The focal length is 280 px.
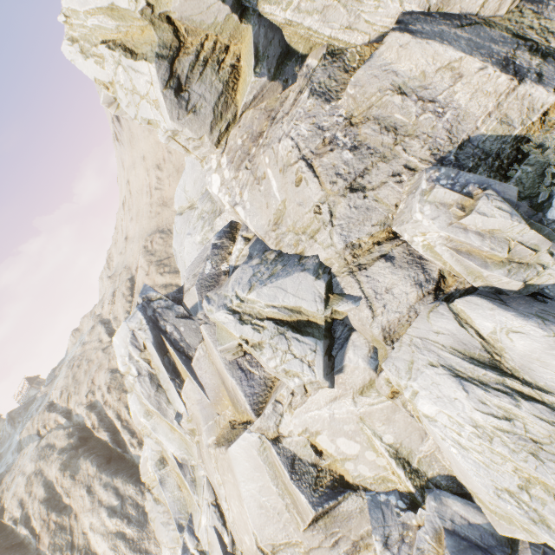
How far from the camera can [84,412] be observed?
24812 mm

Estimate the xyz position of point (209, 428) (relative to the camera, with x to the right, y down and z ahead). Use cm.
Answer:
(-327, 726, 1331)

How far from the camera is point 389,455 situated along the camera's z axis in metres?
9.42

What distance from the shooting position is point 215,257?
46.5 ft

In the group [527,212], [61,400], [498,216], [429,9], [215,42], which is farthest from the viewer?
[61,400]

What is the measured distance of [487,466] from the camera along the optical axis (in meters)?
7.26

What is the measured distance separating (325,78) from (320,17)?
1.81 metres

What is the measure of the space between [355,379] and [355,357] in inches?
30.3

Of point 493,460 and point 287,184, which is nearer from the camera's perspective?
point 493,460

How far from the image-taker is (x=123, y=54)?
1176cm

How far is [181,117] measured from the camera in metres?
12.4

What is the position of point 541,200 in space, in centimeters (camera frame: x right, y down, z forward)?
(753, -219, 791)

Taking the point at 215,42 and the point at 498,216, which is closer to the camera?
the point at 498,216

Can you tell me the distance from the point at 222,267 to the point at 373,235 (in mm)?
7477

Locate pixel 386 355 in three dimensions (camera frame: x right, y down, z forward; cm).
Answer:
(370, 264, 942)

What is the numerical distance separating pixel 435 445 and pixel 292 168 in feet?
35.7

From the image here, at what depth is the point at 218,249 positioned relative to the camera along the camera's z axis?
1421cm

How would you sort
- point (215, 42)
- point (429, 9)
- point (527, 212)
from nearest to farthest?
1. point (527, 212)
2. point (429, 9)
3. point (215, 42)

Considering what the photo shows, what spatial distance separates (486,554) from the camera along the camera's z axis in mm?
7816

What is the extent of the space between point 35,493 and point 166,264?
21102 mm

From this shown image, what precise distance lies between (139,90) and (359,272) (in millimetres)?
12404

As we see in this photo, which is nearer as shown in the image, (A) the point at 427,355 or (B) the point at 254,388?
(A) the point at 427,355

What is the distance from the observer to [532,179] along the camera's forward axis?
8.09 metres
